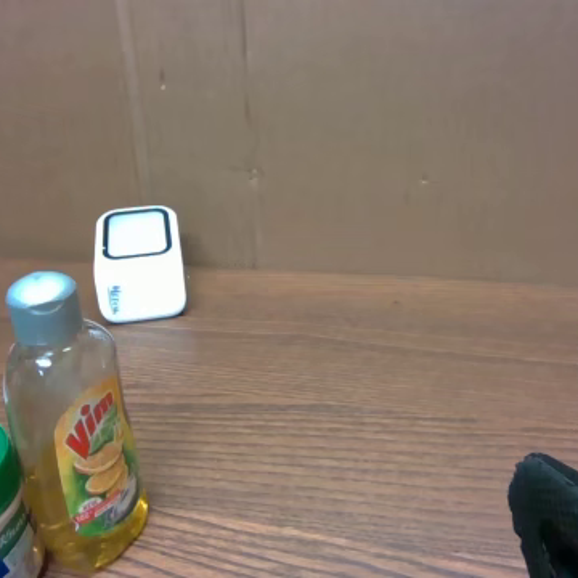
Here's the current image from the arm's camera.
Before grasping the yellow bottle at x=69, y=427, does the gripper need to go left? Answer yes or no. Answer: yes
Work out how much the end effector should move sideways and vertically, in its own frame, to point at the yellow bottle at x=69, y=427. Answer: left: 0.093 m, then down: 0.093 m
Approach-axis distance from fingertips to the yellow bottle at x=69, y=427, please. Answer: 0.125 m
